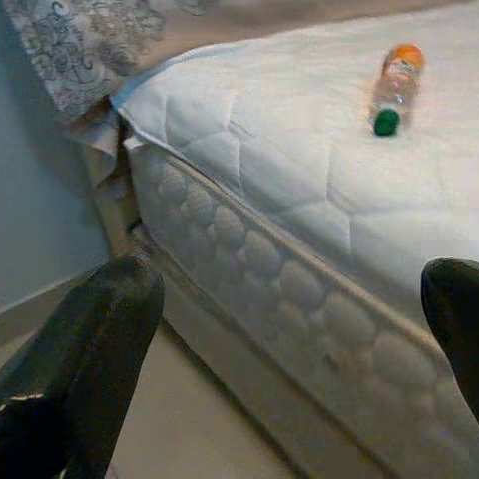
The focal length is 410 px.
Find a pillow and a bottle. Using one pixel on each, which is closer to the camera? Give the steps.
Pillow: at (85, 45), depth ≈ 60.3 cm
Bottle: at (397, 85), depth ≈ 50.8 cm
Compare the depths: 50.8 < 60.3
Closer: bottle
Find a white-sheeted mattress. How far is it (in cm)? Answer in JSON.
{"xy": [304, 220], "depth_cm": 43.1}
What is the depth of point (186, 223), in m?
0.62
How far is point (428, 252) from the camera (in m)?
0.35
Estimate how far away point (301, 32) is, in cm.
84.0
